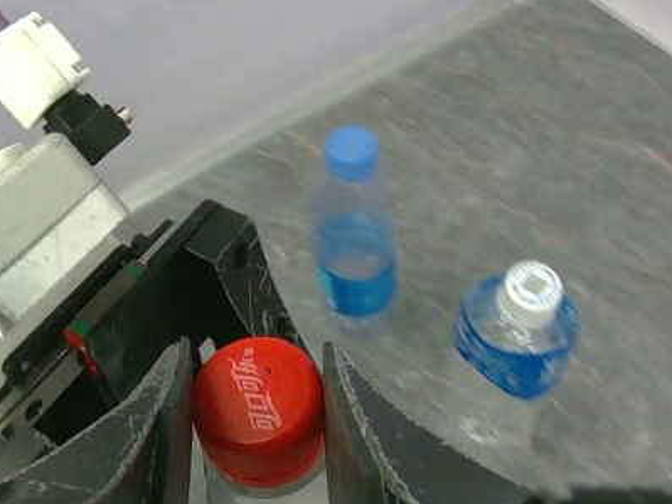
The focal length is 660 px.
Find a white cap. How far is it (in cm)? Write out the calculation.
Position in the image: (531, 290)
Endpoints: (517, 324), (544, 264)
Apparent span = sqrt((544 - 517)^2 + (324 - 264)^2) = 66 px
True span ≈ 3.6 cm
Distance = focal length * true span / apparent span = 660 * 3.6 / 66 = 36.0 cm
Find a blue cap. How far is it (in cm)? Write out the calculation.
Position in the image: (351, 147)
Endpoints: (352, 125), (352, 181)
Apparent span = 181 - 125 = 56 px
True span ≈ 3.4 cm
Distance = focal length * true span / apparent span = 660 * 3.4 / 56 = 40.1 cm
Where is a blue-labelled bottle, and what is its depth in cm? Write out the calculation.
Position in the image: (516, 329)
Endpoints: (477, 283), (563, 369)
Apparent span = sqrt((563 - 477)^2 + (369 - 283)^2) = 122 px
True span ≈ 7.1 cm
Distance = focal length * true span / apparent span = 660 * 7.1 / 122 = 38.4 cm
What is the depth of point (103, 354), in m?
0.180
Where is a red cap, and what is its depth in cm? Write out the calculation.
Position in the image: (258, 391)
Endpoints: (258, 337), (258, 486)
Apparent span = 486 - 337 = 149 px
True span ≈ 3.3 cm
Distance = focal length * true span / apparent span = 660 * 3.3 / 149 = 14.6 cm
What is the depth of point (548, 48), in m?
0.729
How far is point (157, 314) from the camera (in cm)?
19.4
